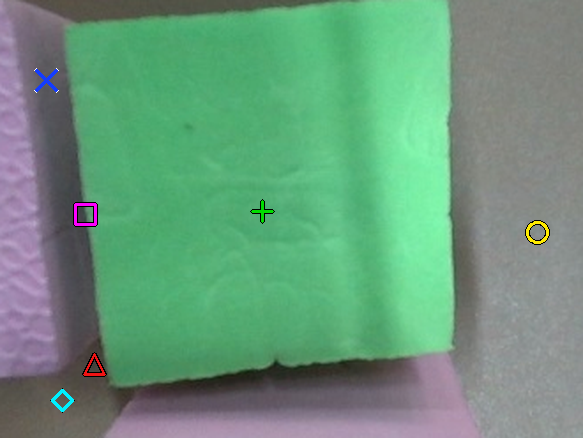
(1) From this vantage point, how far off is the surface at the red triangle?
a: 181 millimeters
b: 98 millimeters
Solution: a
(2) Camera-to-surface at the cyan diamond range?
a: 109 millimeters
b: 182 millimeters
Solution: b
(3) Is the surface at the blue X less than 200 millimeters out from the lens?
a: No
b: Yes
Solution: b
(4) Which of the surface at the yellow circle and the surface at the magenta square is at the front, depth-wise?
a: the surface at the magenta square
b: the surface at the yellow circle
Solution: a
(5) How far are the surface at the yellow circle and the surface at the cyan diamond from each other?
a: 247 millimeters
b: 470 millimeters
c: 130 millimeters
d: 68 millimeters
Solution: c
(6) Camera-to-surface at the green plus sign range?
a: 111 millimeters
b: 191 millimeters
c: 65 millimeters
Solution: a
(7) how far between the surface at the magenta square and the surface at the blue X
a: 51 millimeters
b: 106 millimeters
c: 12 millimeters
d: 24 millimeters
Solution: d
